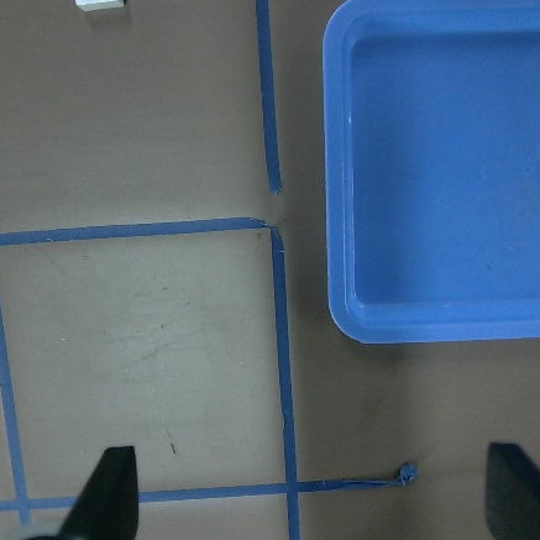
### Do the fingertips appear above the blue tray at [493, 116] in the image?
No

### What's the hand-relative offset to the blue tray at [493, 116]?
Right by 16.5 centimetres; up by 12.6 centimetres; forward by 31.9 centimetres

